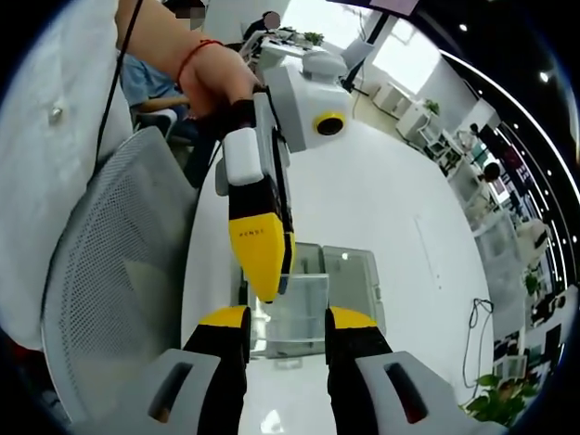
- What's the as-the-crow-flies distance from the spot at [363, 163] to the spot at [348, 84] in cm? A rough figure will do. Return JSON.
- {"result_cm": 51}
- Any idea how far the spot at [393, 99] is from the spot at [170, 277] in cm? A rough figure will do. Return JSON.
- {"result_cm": 502}
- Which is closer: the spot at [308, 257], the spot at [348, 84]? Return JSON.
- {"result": "spot at [308, 257]"}
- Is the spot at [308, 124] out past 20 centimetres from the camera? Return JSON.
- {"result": false}
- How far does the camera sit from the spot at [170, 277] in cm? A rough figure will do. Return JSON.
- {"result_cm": 24}
